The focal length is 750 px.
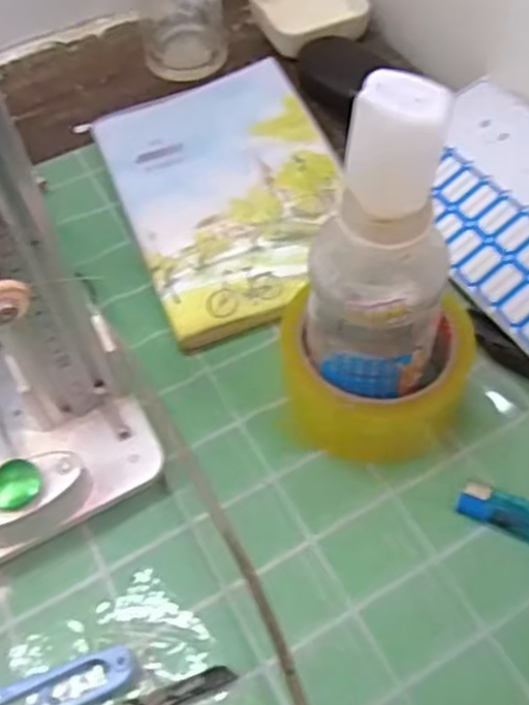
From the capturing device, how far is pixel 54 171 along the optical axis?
0.530 metres

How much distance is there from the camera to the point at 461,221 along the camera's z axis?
1.540 feet

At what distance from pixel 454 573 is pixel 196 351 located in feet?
0.606

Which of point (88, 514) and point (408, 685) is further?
point (88, 514)

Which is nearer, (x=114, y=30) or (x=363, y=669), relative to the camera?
(x=363, y=669)

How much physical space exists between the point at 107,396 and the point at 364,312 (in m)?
0.157

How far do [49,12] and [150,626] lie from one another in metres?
0.483

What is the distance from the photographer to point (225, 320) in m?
0.438

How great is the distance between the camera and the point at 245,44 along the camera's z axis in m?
0.598

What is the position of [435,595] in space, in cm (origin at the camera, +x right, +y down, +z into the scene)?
(8.1, 11.5, 36.5)

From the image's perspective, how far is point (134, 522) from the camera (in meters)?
0.392

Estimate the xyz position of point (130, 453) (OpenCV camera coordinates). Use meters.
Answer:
(-0.068, 0.051, 0.392)

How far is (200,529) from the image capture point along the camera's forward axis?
0.390 m

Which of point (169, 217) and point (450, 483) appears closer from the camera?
point (450, 483)

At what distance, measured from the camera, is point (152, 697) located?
0.344 metres

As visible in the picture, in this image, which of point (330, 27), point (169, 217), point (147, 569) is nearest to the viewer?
point (147, 569)

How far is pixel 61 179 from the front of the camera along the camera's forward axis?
530mm

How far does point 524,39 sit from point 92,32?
352 millimetres

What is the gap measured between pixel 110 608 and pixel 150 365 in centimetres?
13.3

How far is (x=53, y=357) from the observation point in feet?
1.174

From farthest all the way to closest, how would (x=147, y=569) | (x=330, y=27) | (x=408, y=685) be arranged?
(x=330, y=27), (x=147, y=569), (x=408, y=685)

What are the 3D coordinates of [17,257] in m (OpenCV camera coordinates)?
(-0.097, -0.038, 0.297)

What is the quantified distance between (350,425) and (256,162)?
0.209 metres
